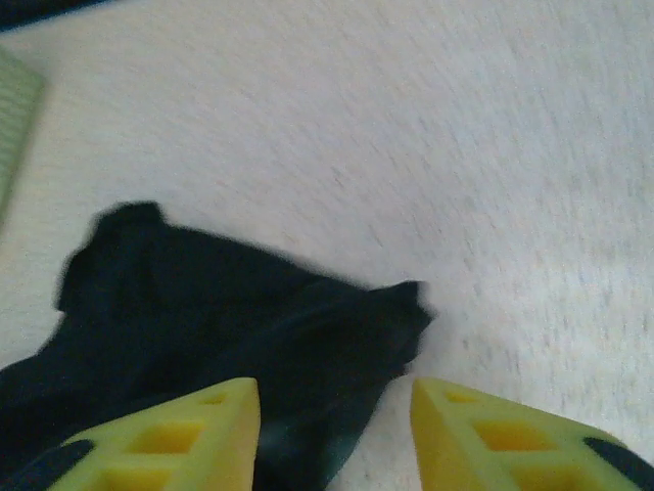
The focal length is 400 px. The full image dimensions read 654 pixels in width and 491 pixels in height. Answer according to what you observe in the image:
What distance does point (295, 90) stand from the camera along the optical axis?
0.366 metres

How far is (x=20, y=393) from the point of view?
0.336 metres

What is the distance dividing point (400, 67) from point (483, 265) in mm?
180

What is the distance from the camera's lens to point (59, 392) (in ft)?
1.060

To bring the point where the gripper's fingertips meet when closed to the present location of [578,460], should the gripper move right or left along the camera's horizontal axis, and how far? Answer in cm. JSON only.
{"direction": "right", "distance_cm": 3.5}

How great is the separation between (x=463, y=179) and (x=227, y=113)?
9.28 inches

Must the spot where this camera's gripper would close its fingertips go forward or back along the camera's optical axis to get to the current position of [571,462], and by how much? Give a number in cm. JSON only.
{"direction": "back", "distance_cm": 3.5}

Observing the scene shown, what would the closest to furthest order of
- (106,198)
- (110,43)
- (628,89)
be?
(628,89) < (106,198) < (110,43)

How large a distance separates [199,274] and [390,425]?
7.45 inches

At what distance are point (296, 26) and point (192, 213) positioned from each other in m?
0.206

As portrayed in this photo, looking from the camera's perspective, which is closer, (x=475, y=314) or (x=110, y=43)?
(x=475, y=314)

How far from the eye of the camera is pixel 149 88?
442 millimetres

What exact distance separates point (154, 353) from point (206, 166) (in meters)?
0.176

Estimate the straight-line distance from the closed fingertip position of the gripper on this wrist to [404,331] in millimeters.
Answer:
171

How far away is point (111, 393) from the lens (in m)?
0.329

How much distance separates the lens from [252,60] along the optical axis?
0.395 metres

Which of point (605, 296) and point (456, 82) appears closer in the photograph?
point (605, 296)

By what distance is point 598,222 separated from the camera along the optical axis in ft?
0.826

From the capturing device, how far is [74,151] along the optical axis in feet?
1.522

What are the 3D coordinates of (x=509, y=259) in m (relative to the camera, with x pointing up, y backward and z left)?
(-0.006, -0.266, -0.121)

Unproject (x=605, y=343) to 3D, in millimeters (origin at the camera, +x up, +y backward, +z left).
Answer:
(-56, -235, -165)

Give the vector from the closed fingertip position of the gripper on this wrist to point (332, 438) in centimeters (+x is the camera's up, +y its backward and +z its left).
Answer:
(-8.7, -16.4, -0.1)

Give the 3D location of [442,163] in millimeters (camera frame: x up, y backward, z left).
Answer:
(65, -299, -86)

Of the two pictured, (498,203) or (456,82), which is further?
(456,82)

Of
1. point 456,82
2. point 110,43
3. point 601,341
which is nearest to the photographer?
point 601,341

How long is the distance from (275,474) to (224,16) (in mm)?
436

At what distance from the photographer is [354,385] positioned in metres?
0.255
